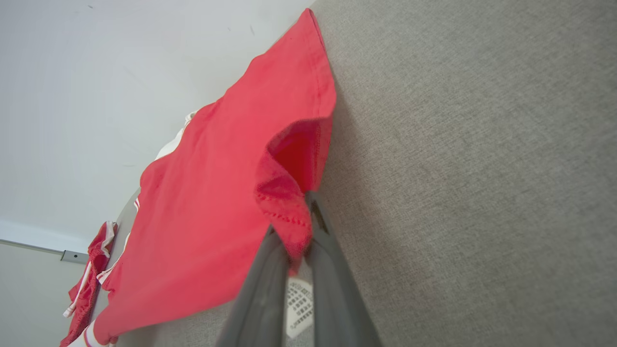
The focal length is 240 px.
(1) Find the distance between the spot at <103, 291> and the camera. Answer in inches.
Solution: 15.3 in
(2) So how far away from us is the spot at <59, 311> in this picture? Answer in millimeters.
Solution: 809 mm
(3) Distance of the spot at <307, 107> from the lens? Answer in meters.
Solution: 0.184 m
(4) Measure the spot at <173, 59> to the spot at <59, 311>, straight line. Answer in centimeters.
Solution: 103.0 cm
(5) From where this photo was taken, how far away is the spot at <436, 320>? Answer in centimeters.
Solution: 10.1 cm
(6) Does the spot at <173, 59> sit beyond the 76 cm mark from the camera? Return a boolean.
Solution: False
